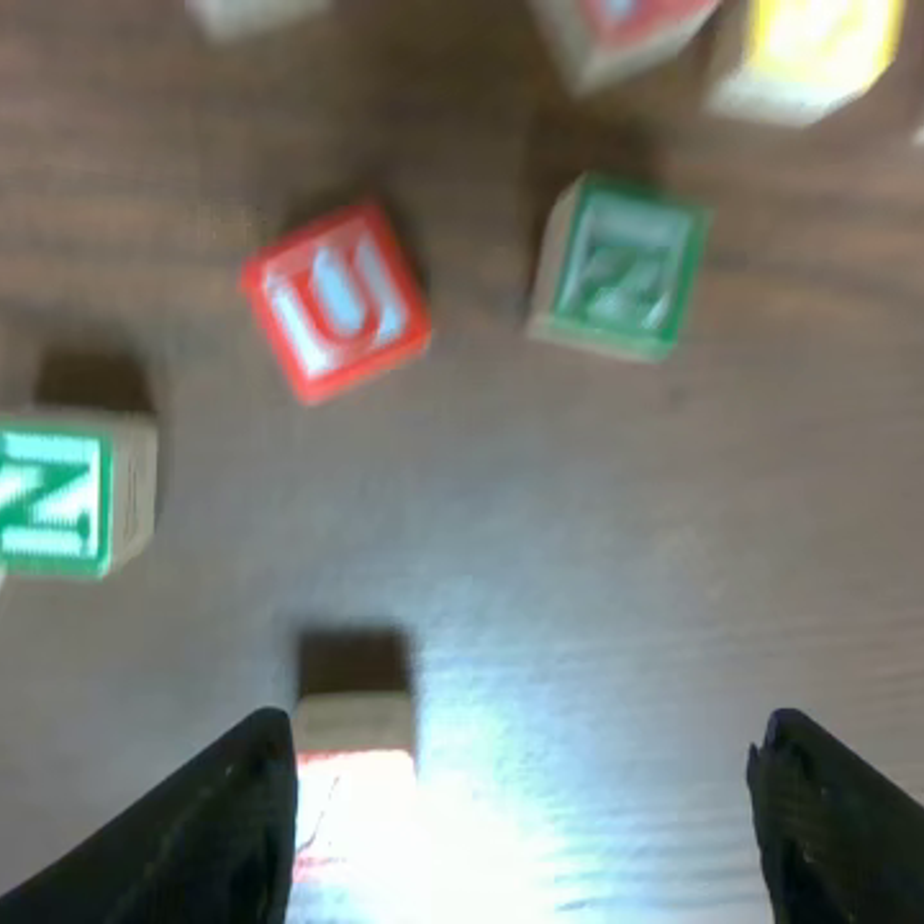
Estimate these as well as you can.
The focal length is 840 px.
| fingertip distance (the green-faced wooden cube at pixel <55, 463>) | 0.122 meters |
